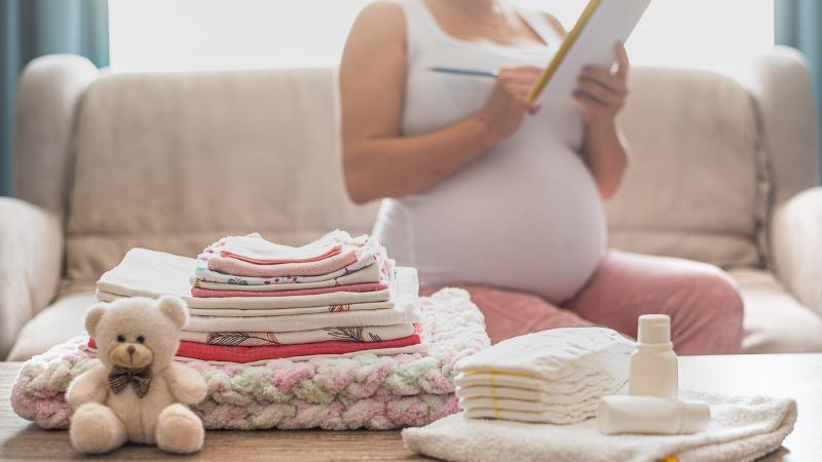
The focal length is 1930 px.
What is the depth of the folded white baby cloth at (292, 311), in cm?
180.8
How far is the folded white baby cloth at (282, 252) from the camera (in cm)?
188.9
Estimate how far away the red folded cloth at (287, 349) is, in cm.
181.8
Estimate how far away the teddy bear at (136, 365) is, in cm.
171.3
